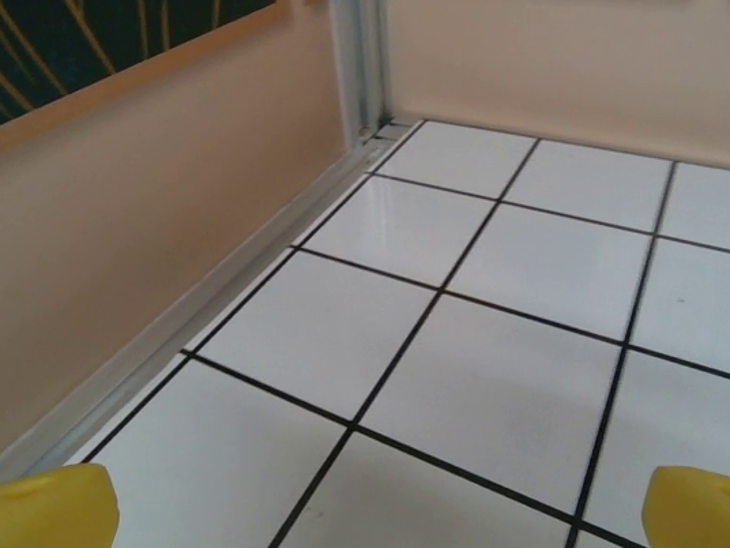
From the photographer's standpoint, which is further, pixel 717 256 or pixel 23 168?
pixel 717 256

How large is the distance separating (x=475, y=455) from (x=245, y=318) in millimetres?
147

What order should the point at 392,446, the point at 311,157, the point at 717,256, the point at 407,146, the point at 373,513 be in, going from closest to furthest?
the point at 373,513
the point at 392,446
the point at 717,256
the point at 407,146
the point at 311,157

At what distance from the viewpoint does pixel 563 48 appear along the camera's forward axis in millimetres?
419

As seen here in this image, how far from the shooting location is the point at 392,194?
1.272 ft

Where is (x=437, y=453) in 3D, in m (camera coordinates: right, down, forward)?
(0.031, 0.077, 0.227)

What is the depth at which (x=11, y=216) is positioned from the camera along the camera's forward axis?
0.869 ft

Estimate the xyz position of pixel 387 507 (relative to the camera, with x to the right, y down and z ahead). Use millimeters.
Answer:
(9, 93, 210)

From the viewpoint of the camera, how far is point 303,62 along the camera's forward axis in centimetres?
43.7

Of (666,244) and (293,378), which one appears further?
(666,244)

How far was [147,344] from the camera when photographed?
1.070ft

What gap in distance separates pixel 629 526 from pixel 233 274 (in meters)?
0.26

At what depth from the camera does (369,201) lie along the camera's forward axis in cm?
38.4

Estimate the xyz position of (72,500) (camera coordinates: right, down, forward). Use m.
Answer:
(-0.045, 0.035, 0.082)

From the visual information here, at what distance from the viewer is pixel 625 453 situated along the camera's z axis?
219 millimetres

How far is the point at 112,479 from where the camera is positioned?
0.23m

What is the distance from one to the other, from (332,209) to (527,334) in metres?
0.17

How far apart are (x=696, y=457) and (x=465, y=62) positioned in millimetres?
361

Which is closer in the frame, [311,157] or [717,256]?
[717,256]

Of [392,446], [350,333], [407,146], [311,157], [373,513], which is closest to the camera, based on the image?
[373,513]

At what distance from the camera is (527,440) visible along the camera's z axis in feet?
0.75

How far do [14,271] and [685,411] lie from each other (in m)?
0.33

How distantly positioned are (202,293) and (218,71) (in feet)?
0.48
